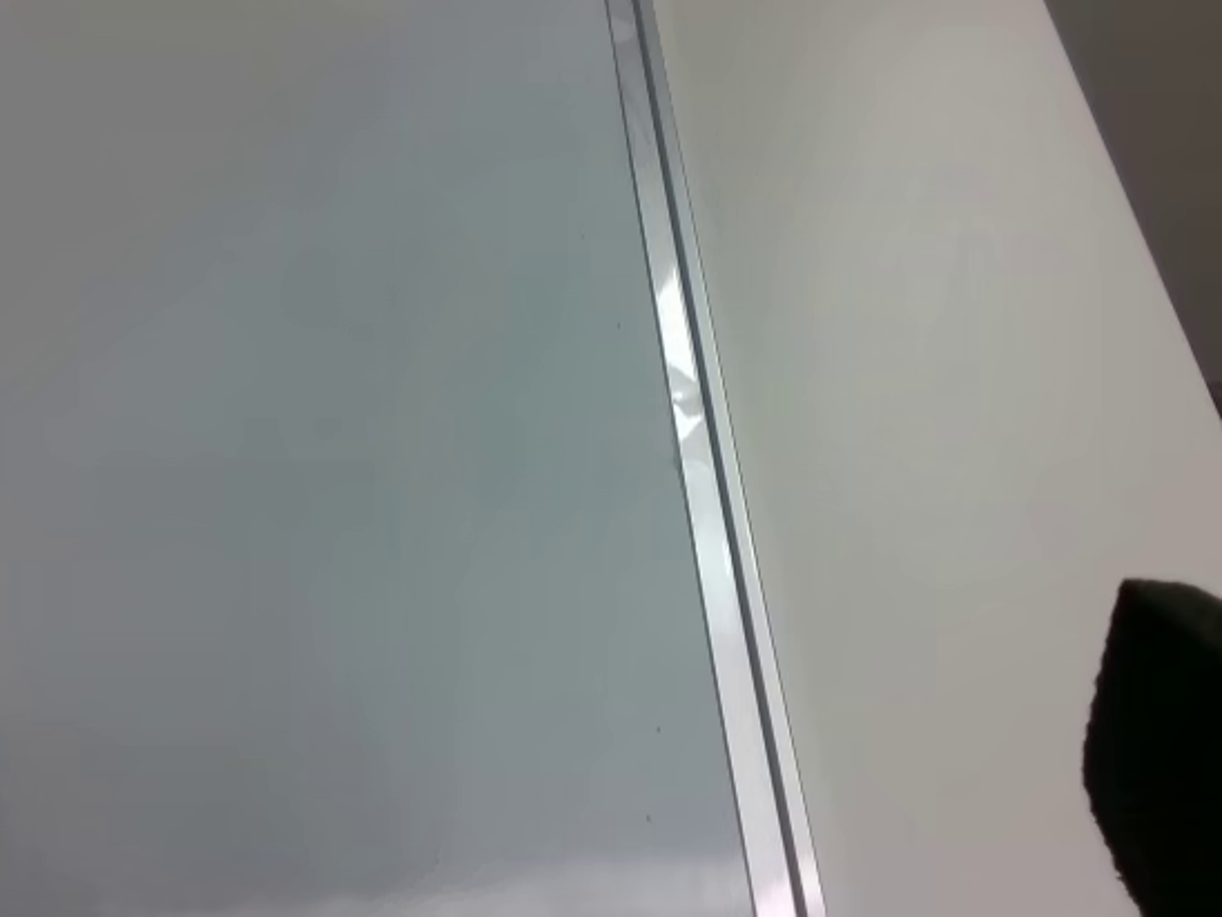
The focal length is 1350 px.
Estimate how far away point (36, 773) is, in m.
0.354
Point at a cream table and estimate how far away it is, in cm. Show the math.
Location: (908, 293)
Endpoints: (732, 409), (1179, 325)
Size in pixels = √((1179 − 732)² + (409 − 325)²) = 455 px
Real size ≈ 15.7 cm
Distance = focal length × real size / size in pixels = 1350 × 15.7 / 455 = 46.6 cm
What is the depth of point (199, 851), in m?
0.343
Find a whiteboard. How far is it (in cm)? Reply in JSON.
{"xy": [241, 404], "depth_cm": 42.5}
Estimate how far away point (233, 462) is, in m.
0.412
